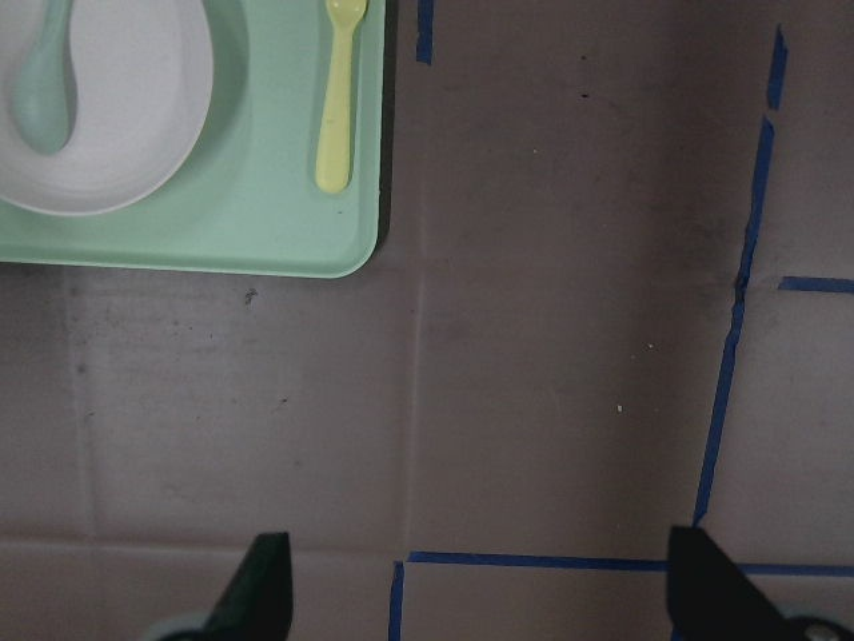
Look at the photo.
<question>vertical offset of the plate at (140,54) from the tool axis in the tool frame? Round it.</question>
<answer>up by 20 cm</answer>
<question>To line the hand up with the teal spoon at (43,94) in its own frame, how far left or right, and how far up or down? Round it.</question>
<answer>left by 26 cm and up by 18 cm</answer>
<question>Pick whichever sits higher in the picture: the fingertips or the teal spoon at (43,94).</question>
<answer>the teal spoon at (43,94)</answer>
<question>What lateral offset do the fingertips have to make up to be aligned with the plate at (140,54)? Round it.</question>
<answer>left by 20 cm</answer>
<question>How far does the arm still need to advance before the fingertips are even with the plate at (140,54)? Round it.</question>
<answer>around 25 cm</answer>
